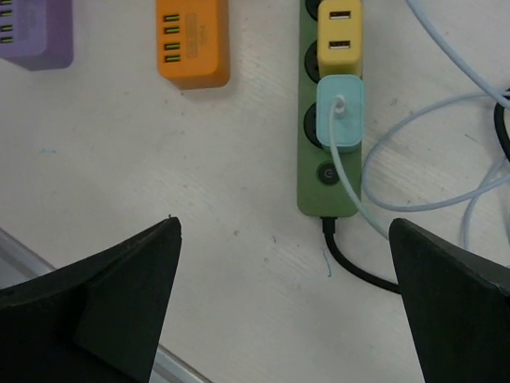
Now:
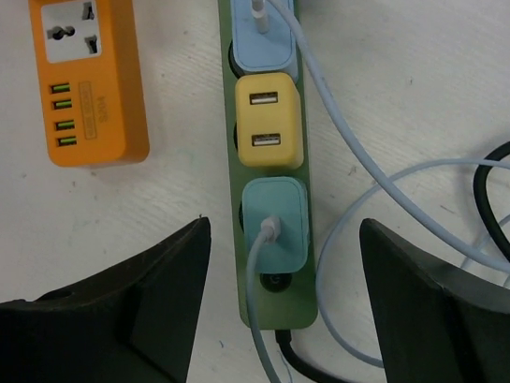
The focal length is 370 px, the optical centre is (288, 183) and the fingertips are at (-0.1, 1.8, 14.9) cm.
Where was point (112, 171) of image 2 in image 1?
[198, 93]
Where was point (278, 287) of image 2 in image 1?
[330, 181]
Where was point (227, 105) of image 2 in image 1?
[301, 37]
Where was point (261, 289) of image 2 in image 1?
[316, 182]
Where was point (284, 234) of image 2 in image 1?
[347, 117]
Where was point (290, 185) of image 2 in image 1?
[354, 80]
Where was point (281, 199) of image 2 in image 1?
[347, 91]
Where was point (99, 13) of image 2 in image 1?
out of view
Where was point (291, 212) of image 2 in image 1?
[353, 100]
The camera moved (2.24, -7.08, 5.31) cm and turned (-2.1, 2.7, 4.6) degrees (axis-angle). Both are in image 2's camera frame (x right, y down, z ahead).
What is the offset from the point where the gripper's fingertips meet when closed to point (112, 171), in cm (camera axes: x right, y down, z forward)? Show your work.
Match in image 1: (198, 93)
Lens distortion: small
Without the rotation = (198, 93) rotated by (2.1, -2.7, -4.6) degrees = (171, 86)
Parallax in y = 86 − 171 = -85 px
Pixels from centre = 86 − 183 = -97 px
Depth = (focal length × move down − pixels from centre × move ahead) ÷ parallax = (370 × (-7.08) − (-97) × 5.31) ÷ (-85) = (-2619.6 − (-515.07)) ÷ (-85) = -2104.53 ÷ (-85) = 24.8 cm
Right of the camera = (x − centre x) × depth ÷ focal length = (112 − 288) × 24.8 ÷ 370 = -11.8 cm
Down from the camera = (y − centre y) × depth ÷ focal length = (171 − 183) × 24.8 ÷ 370 = -0.8 cm
Offset = (right, down, depth) − fingertips = (-11.8, -0.8, 24.8) − (-0.1, 1.8, 14.9) = (-11.7, -2.6, 9.9) cm
Would closing now pinch that exact spot? no
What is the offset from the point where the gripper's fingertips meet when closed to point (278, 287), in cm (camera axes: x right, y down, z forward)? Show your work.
Match in image 1: (330, 181)
Lens distortion: small
Without the rotation = (330, 181) rotated by (2.1, -2.7, -4.6) degrees = (312, 165)
Parallax in y = 165 − 287 = -122 px
Pixels from centre = 165 − 183 = -18 px
Depth = (focal length × move down − pixels from centre × move ahead) ÷ parallax = (370 × (-7.08) − (-18) × 5.31) ÷ (-122) = (-2619.6 − (-95.58)) ÷ (-122) = -2524.02 ÷ (-122) = 20.7 cm
Right of the camera = (x − centre x) × depth ÷ focal length = (278 − 288) × 20.7 ÷ 370 = -0.6 cm
Down from the camera = (y − centre y) × depth ÷ focal length = (287 − 183) × 20.7 ÷ 370 = 5.8 cm
Offset = (right, down, depth) − fingertips = (-0.6, 5.8, 20.7) − (-0.1, 1.8, 14.9) = (-0.5, 4.0, 5.8) cm
Would closing now pinch that exact spot? no
